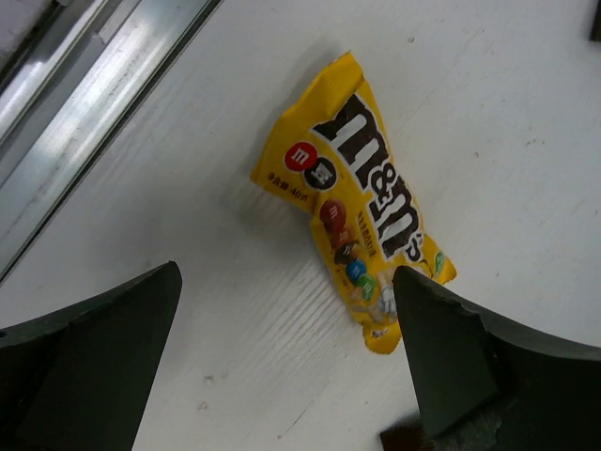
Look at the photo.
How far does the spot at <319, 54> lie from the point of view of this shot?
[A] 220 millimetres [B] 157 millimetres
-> B
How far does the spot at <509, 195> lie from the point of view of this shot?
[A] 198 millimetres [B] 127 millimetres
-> A
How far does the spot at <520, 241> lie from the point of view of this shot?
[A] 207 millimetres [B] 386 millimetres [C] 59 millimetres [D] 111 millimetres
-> A
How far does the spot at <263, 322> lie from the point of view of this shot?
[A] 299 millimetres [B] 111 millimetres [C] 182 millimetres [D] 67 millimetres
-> C
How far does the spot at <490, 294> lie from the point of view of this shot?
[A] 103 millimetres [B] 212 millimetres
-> B
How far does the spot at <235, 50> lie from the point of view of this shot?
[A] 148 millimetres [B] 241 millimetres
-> A
